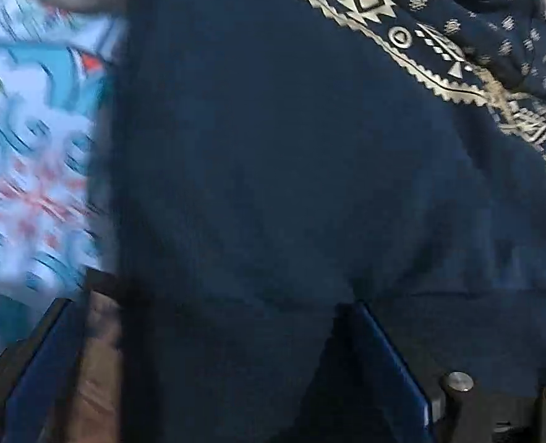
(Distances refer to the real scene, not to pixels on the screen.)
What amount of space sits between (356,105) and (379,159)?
0.023 meters

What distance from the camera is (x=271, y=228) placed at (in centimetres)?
11.8

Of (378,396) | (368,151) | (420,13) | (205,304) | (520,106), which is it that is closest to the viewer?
(378,396)

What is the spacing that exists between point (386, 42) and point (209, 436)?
18.1cm

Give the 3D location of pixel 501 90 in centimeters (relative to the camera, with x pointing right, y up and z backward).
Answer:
(16.3, 8.7, -22.0)

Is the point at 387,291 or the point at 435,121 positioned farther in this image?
the point at 435,121

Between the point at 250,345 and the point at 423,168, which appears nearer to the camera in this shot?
the point at 250,345

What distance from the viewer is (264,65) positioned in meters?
0.133

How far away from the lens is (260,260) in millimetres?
116

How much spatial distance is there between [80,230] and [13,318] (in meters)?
0.041

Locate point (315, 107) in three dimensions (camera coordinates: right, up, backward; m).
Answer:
(0.016, 0.041, -0.134)

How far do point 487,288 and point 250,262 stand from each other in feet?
0.319

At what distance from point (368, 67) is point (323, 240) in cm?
7.9

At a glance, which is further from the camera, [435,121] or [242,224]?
[435,121]

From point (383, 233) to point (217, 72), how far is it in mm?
81

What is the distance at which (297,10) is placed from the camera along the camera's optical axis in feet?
0.479

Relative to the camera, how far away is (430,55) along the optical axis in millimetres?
176

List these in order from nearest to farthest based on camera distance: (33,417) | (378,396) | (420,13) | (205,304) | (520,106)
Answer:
(33,417) < (378,396) < (205,304) < (420,13) < (520,106)

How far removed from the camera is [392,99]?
0.148 m

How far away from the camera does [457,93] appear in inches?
6.71

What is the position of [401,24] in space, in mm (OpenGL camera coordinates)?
(74, 105, -179)

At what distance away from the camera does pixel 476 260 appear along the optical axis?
0.135 meters

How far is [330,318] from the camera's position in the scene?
0.116m
